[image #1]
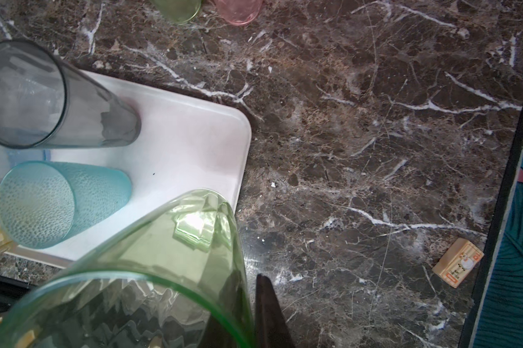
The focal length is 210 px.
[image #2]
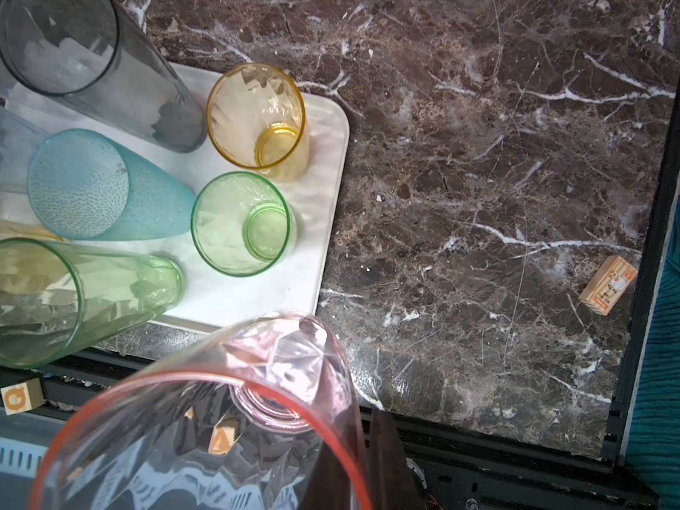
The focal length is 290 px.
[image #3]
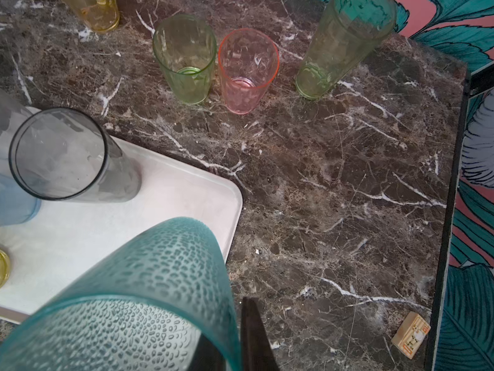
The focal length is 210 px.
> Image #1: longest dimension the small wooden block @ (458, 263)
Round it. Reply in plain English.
I'd put the small wooden block @ (458, 263) at 0.06 m.
